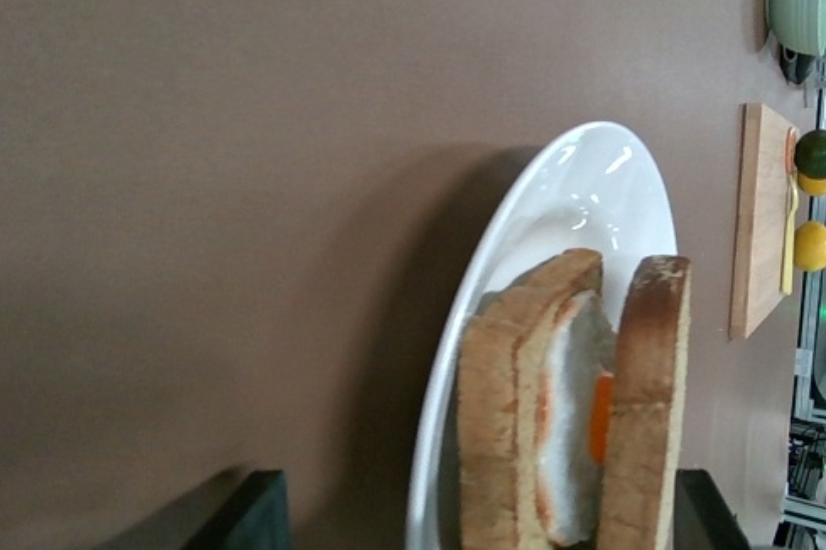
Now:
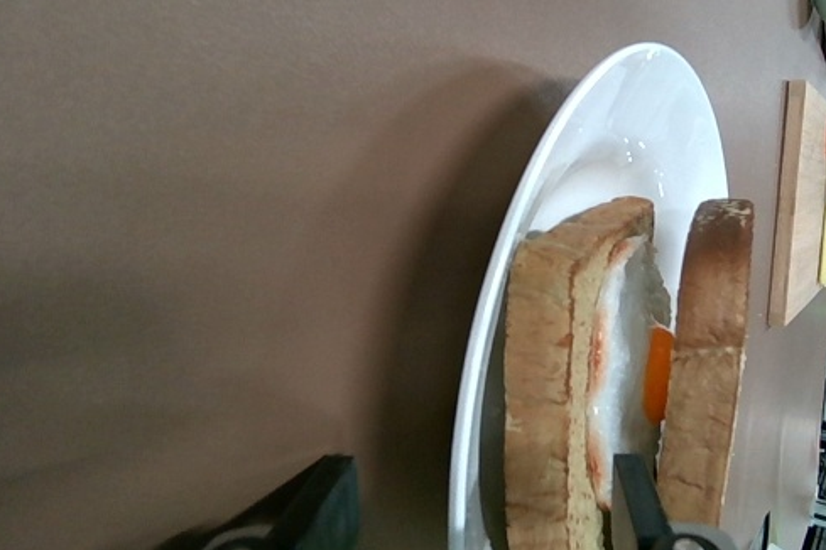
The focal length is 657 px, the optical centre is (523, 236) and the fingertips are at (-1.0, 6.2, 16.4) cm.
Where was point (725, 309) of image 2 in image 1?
[655, 371]
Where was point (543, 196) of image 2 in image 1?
[498, 260]
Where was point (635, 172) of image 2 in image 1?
[587, 226]
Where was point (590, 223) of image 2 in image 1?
[538, 285]
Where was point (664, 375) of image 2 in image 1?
[605, 426]
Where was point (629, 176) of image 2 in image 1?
[580, 230]
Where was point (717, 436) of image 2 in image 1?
[649, 482]
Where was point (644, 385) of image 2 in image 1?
[589, 431]
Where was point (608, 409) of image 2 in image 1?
[555, 457]
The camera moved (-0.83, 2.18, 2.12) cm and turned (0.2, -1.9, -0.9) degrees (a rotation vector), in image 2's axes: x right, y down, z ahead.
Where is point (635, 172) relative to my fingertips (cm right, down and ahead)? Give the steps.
Match in image 1: (587, 226)
Lens distortion: small
With the camera's turn undone = (587, 226) rotated by (-0.2, 1.9, 0.9) degrees = (609, 229)
Shift in y = 229 − 172 = 57 px
Pixels from centre = 229 − 236 = -7 px
Depth = (focal length × move down − pixels from centre × move ahead) ÷ shift = (657 × 2.18 − (-7) × 2.12) ÷ 57 = (1432.26 − (-14.84)) ÷ 57 = 1447.1 ÷ 57 = 25.4 cm
Right of the camera = (x − centre x) × depth ÷ focal length = (635 − 523) × 25.4 ÷ 657 = 4.3 cm
Down from the camera = (y − centre y) × depth ÷ focal length = (172 − 236) × 25.4 ÷ 657 = -2.5 cm
From the fingertips = (right, down, depth) − fingertips = (4.3, -2.5, 25.4) − (-1.0, 6.2, 16.4) = (5.3, -8.7, 9.0) cm
Between the fingers? no
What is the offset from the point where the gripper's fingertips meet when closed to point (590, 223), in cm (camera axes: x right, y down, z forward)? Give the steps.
Match in image 1: (538, 285)
Lens distortion: small
With the camera's turn undone = (538, 285) rotated by (-0.2, 1.9, 0.9) degrees = (559, 288)
Shift in y = 288 − 223 = 65 px
Pixels from centre = 288 − 236 = 52 px
Depth = (focal length × move down − pixels from centre × move ahead) ÷ shift = (657 × 2.18 − 52 × 2.12) ÷ 65 = (1432.26 − 110.24) ÷ 65 = 1322.02 ÷ 65 = 20.3 cm
Right of the camera = (x − centre x) × depth ÷ focal length = (590 − 523) × 20.3 ÷ 657 = 2.1 cm
Down from the camera = (y − centre y) × depth ÷ focal length = (223 − 236) × 20.3 ÷ 657 = -0.4 cm
From the fingertips = (right, down, depth) − fingertips = (2.1, -0.4, 20.3) − (-1.0, 6.2, 16.4) = (3.1, -6.6, 3.9) cm
Between the fingers? no
